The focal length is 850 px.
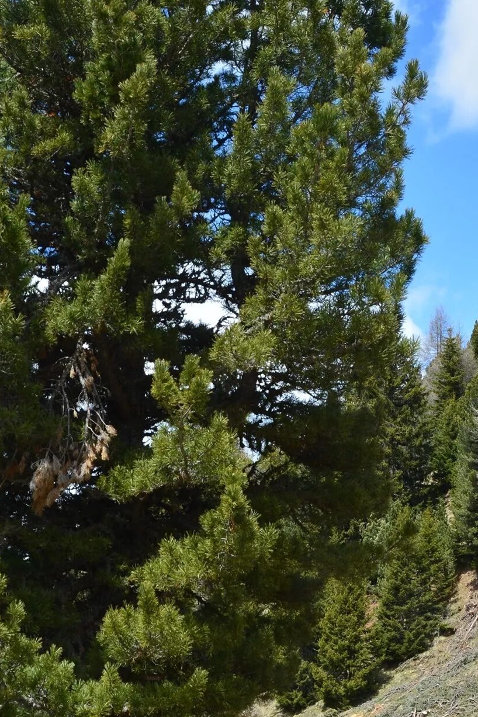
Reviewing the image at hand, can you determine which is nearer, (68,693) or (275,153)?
(68,693)

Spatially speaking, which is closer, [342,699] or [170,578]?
[170,578]

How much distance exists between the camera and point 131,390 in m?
9.66

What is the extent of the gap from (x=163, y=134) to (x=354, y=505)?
4.80m

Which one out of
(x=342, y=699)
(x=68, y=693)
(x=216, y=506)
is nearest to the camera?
(x=68, y=693)

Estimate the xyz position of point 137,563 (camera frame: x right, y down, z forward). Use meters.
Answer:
(-1.09, 2.17, 8.98)

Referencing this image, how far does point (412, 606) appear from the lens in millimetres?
43634

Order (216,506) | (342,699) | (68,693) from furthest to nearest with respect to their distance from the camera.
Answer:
(342,699) > (216,506) > (68,693)

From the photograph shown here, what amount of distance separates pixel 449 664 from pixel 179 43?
116 feet

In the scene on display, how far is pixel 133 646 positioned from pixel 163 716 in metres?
0.72

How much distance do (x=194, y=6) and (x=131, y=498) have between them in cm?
538

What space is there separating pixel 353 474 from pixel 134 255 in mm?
3647

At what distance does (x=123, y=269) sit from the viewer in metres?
8.26

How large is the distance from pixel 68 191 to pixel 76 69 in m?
1.41

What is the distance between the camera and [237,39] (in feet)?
32.9

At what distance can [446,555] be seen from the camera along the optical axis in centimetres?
4660

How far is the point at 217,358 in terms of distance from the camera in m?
8.40

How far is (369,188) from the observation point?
31.2 ft

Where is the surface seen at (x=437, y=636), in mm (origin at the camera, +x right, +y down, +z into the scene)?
(9831, 13906, 43690)

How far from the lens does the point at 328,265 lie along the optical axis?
328 inches

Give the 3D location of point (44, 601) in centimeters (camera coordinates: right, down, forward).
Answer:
(-189, 236, 813)

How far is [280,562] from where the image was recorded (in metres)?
8.65
